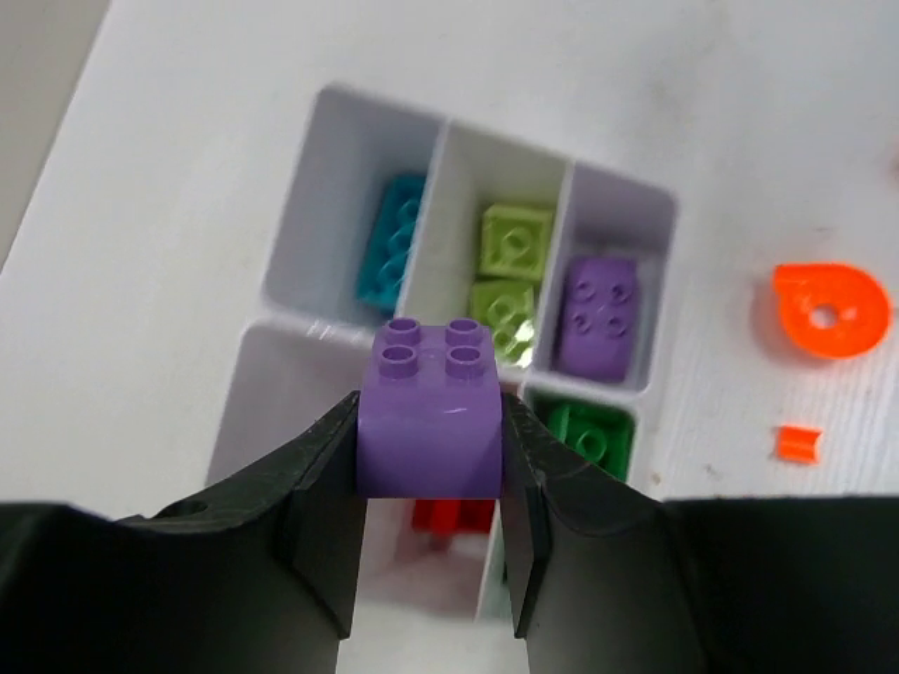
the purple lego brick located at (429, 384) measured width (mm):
31
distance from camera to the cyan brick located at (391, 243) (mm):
268
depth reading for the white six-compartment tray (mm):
219
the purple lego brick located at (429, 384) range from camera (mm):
128
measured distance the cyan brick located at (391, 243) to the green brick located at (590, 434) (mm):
130
